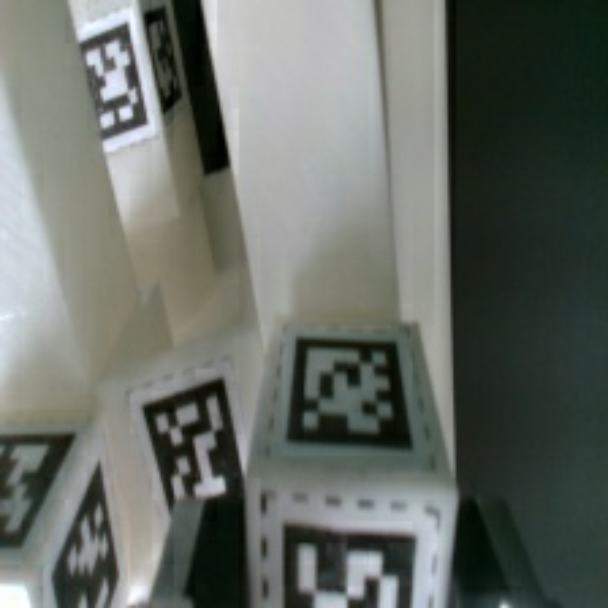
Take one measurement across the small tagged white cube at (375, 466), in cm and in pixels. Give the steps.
Physical size: about 2.9 cm
Edges: (251, 466), (449, 466)
Size in pixels = 449 - 251 = 198 px
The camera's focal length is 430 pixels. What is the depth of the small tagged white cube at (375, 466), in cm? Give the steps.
Distance from the camera = focal length * physical size / size in pixels = 430 * 2.9 / 198 = 6.3 cm
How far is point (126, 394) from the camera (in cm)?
9.9
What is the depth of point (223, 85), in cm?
8.4
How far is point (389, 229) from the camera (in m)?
0.09
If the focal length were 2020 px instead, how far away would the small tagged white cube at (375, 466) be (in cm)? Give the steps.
Distance from the camera = focal length * physical size / size in pixels = 2020 * 2.9 / 198 = 29.6 cm
